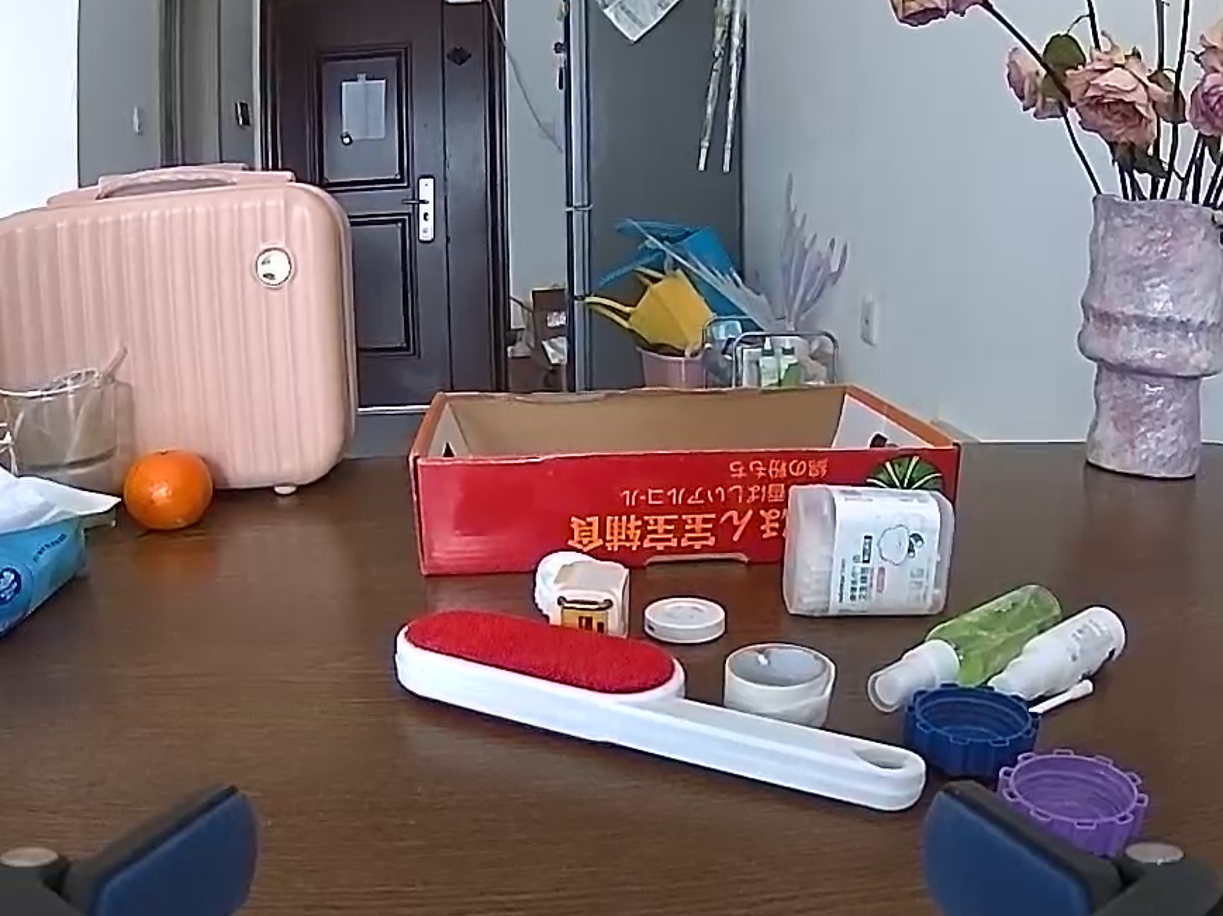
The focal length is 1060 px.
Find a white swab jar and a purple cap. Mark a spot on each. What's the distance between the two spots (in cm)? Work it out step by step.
White swab jar: pixel (867, 555), depth ≈ 52.2 cm
Purple cap: pixel (1074, 797), depth ≈ 33.1 cm
Gap across the image ≈ 8.5 cm
Depth gap = 52.2 - 33.1 = 19.1 cm
Total distance = √(gap across the image² + depth gap²) = √(8.5² + 19.1²) = 20.9 cm
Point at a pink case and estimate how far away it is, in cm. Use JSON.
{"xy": [163, 329], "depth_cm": 72.6}
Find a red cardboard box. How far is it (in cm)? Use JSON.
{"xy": [684, 512], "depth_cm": 60.7}
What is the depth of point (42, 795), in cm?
36.8
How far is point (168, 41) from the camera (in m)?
3.48
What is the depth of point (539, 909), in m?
0.31
